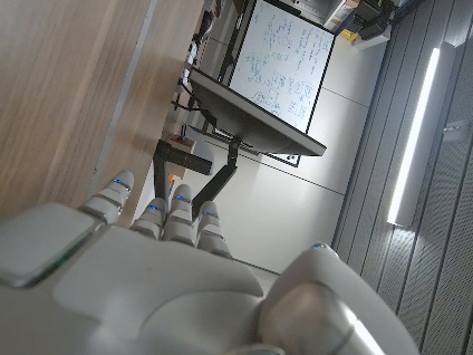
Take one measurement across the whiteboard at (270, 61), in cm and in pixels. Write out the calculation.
Actual size ≈ 74.6 cm
Edges: (240, 52), (321, 78)
Size in the image = √((321 - 240)² + (78 - 52)²) = 85 px
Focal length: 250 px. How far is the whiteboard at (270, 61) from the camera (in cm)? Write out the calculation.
Distance = focal length × actual size / size in the image = 250 × 74.6 / 85 = 219.4 cm
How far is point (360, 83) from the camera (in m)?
2.498
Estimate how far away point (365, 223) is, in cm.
209.3
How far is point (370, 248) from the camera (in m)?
1.962
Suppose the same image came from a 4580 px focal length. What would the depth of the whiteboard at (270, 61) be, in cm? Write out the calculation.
Distance = focal length × actual size / size in the image = 4580 × 74.6 / 85 = 4019.6 cm
